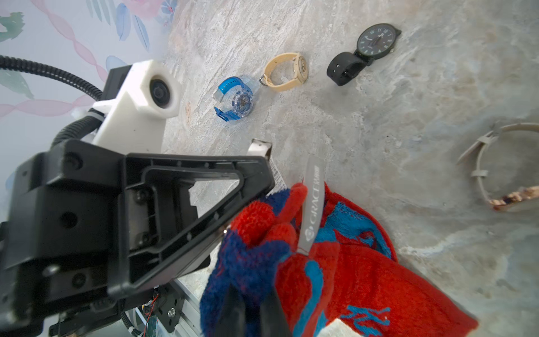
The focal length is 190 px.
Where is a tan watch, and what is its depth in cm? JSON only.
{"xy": [283, 56], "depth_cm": 28.9}
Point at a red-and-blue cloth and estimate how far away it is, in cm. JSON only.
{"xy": [351, 283], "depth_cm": 19.1}
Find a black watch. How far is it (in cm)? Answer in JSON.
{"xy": [377, 40], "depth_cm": 22.1}
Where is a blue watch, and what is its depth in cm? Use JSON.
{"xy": [242, 101], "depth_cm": 30.6}
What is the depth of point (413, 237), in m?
0.182
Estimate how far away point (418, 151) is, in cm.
19.1
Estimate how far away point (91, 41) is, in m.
0.485
